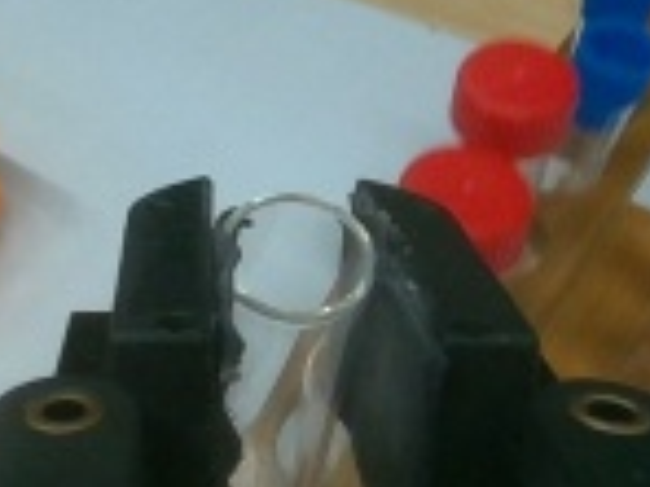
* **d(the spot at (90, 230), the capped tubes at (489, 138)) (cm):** 18.4
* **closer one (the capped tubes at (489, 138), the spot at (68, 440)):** spot at (68, 440)
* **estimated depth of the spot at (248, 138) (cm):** 35.6
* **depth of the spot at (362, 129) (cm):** 36.3
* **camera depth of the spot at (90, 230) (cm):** 31.9
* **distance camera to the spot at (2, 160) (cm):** 34.1
